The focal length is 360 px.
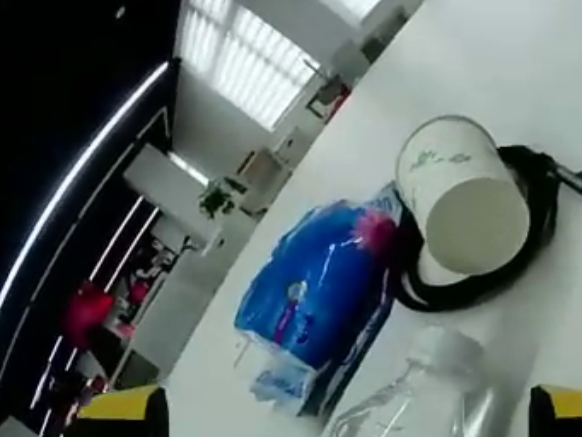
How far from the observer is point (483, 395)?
14.5 cm

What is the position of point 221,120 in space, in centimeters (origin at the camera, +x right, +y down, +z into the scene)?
(-104.8, -140.7, 506.3)

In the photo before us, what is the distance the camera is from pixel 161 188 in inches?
205.78

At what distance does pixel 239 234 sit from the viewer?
10.744 feet

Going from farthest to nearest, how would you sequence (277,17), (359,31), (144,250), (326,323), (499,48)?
(144,250) → (277,17) → (359,31) → (499,48) → (326,323)

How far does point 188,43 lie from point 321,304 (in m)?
4.48

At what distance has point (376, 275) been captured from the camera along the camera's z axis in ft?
0.89

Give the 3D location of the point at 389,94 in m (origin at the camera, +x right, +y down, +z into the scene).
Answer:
(0.217, -0.284, 0.767)

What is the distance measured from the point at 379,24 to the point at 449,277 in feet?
7.85

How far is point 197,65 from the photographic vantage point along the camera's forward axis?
424.8 cm

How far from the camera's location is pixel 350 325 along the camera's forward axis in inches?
10.12

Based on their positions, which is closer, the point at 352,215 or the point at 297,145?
the point at 352,215

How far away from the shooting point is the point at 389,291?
0.26m

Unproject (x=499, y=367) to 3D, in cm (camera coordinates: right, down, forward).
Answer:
(10.3, 7.7, 15.0)

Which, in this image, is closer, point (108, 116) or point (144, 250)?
point (108, 116)

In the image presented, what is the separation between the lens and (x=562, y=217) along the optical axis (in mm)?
164

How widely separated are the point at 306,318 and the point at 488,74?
1.154 feet

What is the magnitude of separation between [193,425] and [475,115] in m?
0.64

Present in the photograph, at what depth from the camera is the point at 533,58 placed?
0.947ft

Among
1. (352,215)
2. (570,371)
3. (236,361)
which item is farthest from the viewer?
(236,361)

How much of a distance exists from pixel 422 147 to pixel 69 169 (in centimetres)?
445.9

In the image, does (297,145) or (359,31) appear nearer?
(359,31)

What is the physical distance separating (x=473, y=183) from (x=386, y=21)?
95.99 inches
